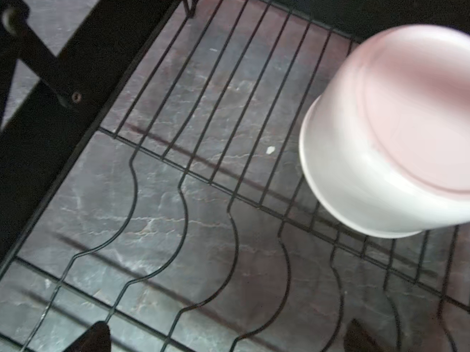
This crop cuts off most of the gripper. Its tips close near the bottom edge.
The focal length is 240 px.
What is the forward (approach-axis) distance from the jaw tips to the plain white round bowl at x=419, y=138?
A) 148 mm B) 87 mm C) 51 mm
C

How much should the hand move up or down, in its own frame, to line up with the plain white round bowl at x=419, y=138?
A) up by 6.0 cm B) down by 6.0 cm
A

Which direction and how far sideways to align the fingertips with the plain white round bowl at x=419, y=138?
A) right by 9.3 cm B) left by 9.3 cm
A

